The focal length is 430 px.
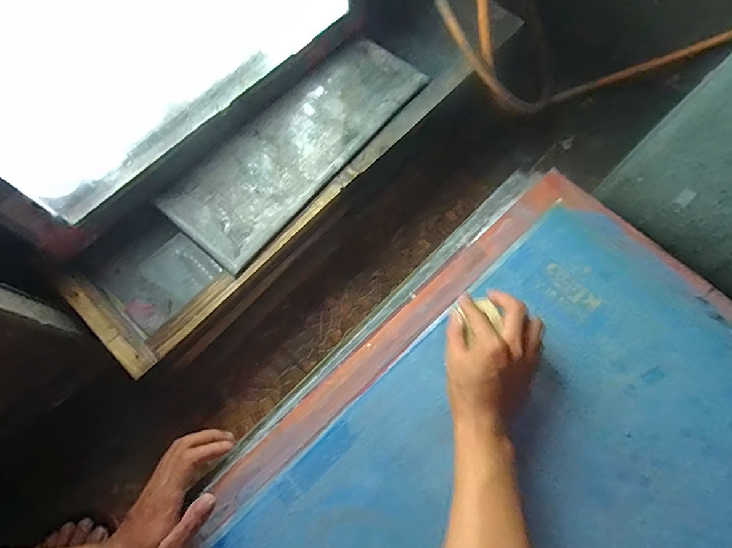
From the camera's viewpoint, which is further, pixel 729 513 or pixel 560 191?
pixel 560 191

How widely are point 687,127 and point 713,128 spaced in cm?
2.5

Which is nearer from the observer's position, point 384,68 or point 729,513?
point 729,513

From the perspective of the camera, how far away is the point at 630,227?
0.599 meters

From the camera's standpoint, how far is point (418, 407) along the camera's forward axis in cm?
49.1

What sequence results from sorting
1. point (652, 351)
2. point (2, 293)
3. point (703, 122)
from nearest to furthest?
1. point (2, 293)
2. point (703, 122)
3. point (652, 351)

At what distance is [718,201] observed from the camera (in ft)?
1.614

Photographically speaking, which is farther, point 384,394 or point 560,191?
point 560,191

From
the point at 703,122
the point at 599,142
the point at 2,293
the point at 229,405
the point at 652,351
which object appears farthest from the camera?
the point at 599,142

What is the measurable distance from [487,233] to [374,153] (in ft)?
0.587

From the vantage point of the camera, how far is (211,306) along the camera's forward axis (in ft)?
1.575

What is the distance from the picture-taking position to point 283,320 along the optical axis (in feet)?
2.047

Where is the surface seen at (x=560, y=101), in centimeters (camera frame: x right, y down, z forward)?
(33.5, -30.2, 75.1)

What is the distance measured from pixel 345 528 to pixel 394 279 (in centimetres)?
32.6

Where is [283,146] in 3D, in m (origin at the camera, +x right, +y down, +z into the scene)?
(-0.111, -0.169, 0.550)

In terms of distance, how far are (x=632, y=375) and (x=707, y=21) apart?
23.99 inches

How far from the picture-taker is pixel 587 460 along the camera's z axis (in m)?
0.475

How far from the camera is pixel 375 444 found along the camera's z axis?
0.476 meters

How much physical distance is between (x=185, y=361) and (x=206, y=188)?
8.63 inches

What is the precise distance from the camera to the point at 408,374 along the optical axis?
0.503m

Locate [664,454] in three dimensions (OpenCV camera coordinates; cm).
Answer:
(31.4, 19.0, 48.4)

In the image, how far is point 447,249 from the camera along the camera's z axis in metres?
0.607

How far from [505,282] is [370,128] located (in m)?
0.263
